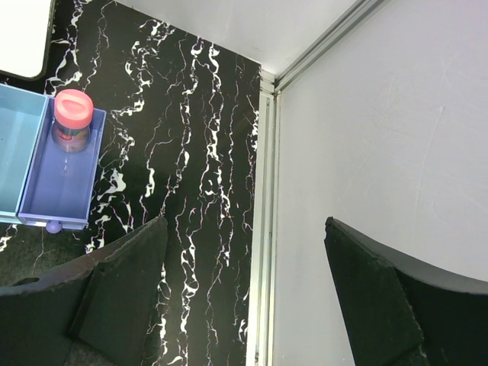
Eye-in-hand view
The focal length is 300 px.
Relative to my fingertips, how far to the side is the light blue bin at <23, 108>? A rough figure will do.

left: 32cm

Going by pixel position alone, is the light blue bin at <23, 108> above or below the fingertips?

above

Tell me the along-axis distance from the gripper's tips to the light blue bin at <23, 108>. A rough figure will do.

approximately 28cm

